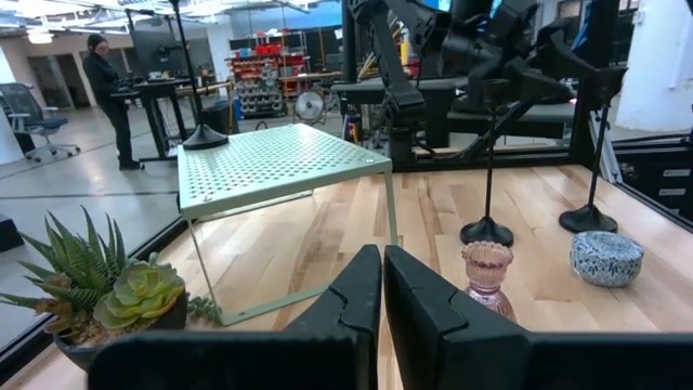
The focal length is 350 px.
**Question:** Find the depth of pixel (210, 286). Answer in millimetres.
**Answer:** 413 mm

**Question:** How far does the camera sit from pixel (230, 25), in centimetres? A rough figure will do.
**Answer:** 389 cm

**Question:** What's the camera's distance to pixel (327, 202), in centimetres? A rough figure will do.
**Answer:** 65 cm

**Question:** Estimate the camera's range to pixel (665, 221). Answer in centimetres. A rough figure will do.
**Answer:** 50 cm

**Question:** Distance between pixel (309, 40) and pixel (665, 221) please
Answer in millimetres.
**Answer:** 3923 mm

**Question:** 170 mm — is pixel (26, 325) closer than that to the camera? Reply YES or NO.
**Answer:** NO

